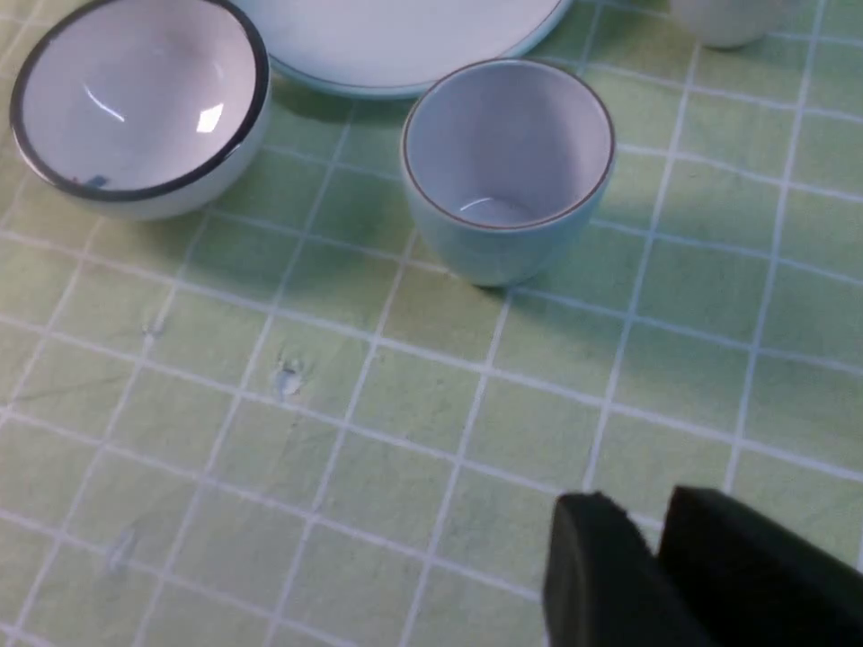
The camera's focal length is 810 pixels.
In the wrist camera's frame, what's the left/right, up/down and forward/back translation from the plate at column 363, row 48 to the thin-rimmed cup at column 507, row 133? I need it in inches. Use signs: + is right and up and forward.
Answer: [2.2, -2.3, -2.8]
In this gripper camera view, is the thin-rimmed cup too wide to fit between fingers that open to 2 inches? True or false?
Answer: True.
